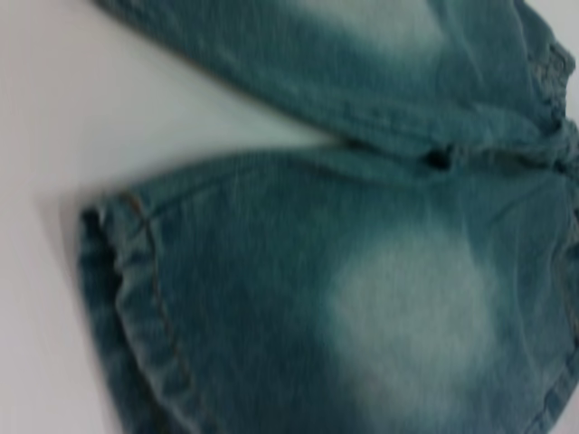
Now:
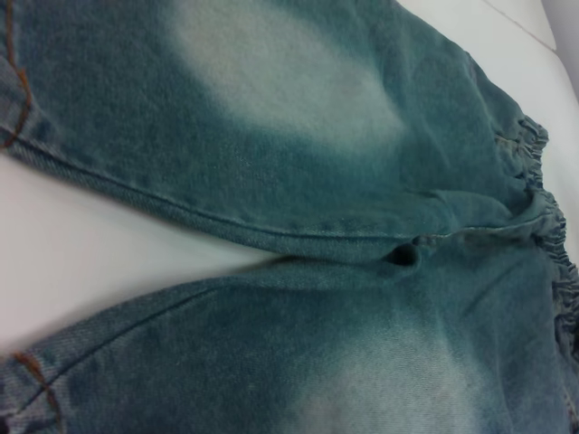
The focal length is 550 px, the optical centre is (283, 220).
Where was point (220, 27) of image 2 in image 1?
out of view
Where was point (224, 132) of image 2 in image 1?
[281, 16]
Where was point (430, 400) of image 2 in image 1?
[453, 294]
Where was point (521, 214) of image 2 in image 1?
[549, 136]
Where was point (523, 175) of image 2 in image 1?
[549, 102]
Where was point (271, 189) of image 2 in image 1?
[322, 79]
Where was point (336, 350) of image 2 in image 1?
[375, 237]
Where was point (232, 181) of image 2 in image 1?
[288, 65]
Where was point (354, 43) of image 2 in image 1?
out of view
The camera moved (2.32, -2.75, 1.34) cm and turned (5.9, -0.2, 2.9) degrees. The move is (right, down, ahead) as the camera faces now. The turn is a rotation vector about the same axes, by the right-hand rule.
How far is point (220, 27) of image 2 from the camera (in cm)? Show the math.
Same point in image 1: out of view, so can't triangulate
Estimated depth ≈ 27.9 cm
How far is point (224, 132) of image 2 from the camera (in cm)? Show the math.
Same point in image 1: (281, 16)
Lens distortion: small
Corrected for the turn = (281, 16) rotated by (-5.9, 0.2, -2.9) degrees = (274, 79)
Disparity in y = 79 − 132 = -53 px
Pixels from centre = 79 − 220 = -141 px
Depth = (focal length × move down − pixels from centre × move ahead) / disparity = (550 × (-2.75) − (-141) × 1.34) / (-53) = (-1512.5 − (-188.94)) / (-53) = -1323.56 / (-53) = 25.0 cm
